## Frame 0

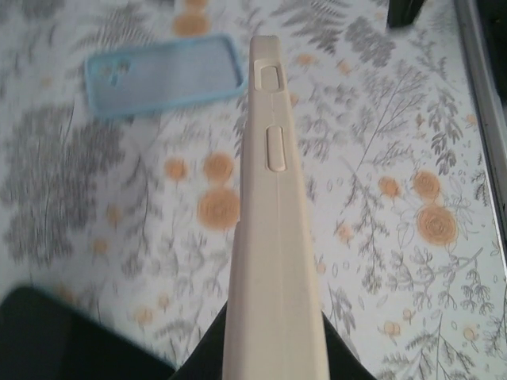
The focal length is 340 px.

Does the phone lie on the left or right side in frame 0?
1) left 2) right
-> 1) left
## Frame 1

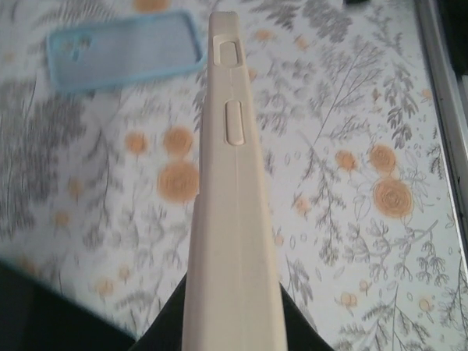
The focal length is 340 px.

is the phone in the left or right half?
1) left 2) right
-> 1) left
